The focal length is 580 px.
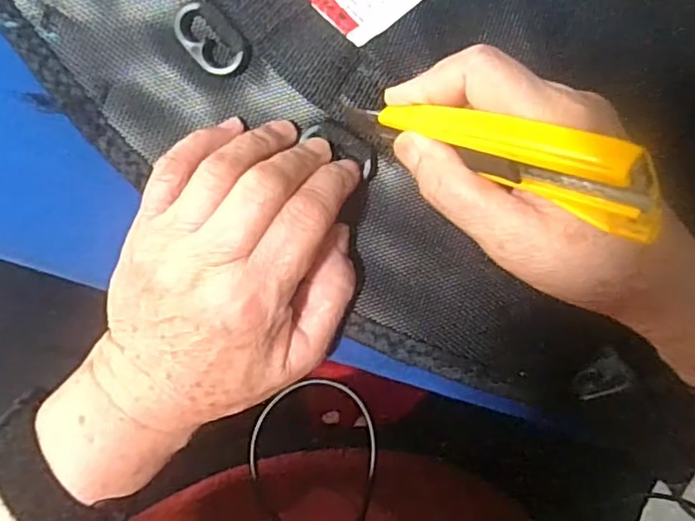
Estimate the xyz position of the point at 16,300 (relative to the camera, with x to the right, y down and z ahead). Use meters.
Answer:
(-0.234, 0.022, 0.497)

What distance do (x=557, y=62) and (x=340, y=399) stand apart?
382 millimetres

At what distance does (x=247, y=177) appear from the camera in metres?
0.26

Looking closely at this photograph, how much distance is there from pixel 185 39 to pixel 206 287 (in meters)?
0.13

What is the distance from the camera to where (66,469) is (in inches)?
11.63

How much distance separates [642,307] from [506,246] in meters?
0.06

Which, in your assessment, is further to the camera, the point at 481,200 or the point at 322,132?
the point at 322,132

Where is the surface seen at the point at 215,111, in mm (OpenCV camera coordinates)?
(-63, -76, 303)

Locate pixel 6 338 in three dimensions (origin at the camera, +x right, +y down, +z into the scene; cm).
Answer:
(-23.9, 5.0, 49.9)

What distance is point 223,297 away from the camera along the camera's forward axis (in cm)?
25.8

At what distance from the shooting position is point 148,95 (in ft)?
1.00

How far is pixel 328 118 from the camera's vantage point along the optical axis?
0.975ft

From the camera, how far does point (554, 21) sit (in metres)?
0.29

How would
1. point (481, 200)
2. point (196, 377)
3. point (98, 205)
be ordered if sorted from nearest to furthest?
point (481, 200)
point (196, 377)
point (98, 205)

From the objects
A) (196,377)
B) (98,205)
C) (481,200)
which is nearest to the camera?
(481,200)

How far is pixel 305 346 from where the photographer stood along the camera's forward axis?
11.36 inches

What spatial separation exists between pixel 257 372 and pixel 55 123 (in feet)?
0.51

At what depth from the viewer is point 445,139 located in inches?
8.96

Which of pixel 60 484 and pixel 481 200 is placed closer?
pixel 481 200

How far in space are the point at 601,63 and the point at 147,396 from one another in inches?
10.96

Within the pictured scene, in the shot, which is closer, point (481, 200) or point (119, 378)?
point (481, 200)

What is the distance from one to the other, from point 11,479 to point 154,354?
7.8 cm

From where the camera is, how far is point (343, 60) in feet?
0.95
